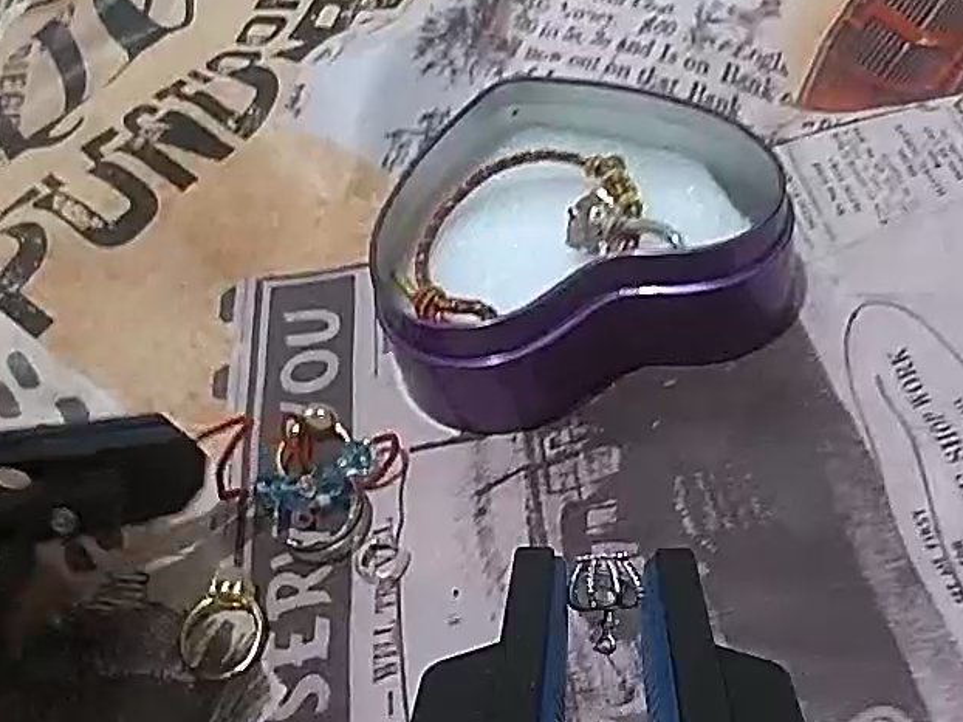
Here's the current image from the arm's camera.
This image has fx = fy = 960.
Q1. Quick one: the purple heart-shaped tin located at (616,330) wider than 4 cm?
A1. Yes.

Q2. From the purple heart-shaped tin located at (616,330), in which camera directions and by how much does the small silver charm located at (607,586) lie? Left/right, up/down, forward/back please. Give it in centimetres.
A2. Left 0.3 cm, down 5.0 cm, back 3.6 cm.

